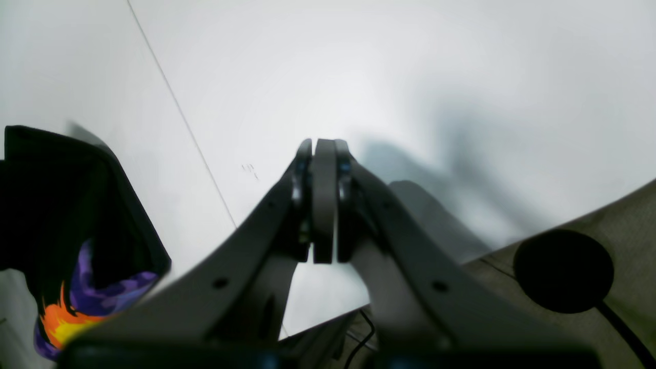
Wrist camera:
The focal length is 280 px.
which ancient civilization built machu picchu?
machu picchu was built by the inca.
How much distance separates the camera from the shirt at [52, 205], in centimeters?
approximately 28.7 cm
Between the spot at pixel [259, 178] and the shirt at [52, 205], how far is it, in centimeters?
approximately 25.1 cm
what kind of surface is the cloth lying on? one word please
table
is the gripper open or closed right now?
closed, or very nearly
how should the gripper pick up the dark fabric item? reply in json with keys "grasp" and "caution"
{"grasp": "pinch a raised fold or edge of the fabric", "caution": "close gently and lift slowly so it doesn't slip or snag"}
